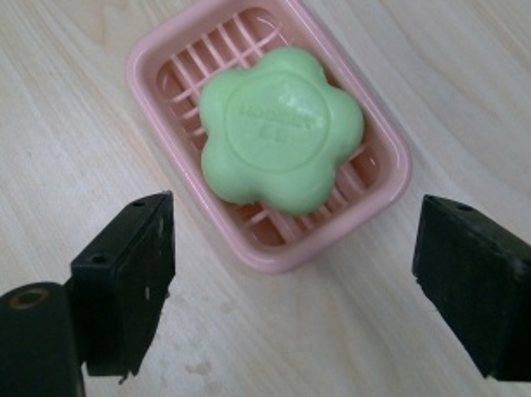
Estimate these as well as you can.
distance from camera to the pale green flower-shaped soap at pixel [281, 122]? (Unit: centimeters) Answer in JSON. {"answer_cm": 13.8}
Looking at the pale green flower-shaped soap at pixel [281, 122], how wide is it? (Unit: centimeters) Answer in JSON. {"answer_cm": 5.8}
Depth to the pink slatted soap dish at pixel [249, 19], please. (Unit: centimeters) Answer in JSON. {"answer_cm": 17.6}
